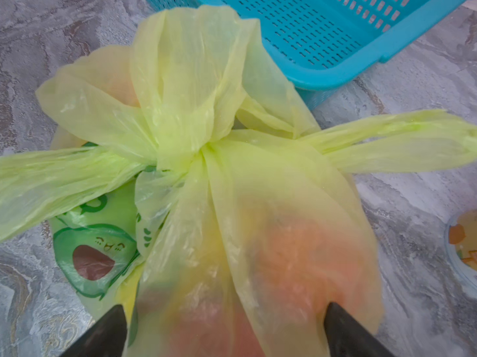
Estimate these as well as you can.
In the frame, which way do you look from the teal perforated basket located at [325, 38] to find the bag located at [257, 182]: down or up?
Down.
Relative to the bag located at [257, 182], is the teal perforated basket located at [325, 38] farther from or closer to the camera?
Farther.
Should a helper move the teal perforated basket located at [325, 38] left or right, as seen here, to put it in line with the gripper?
Left.
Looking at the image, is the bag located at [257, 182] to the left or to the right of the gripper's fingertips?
Right.
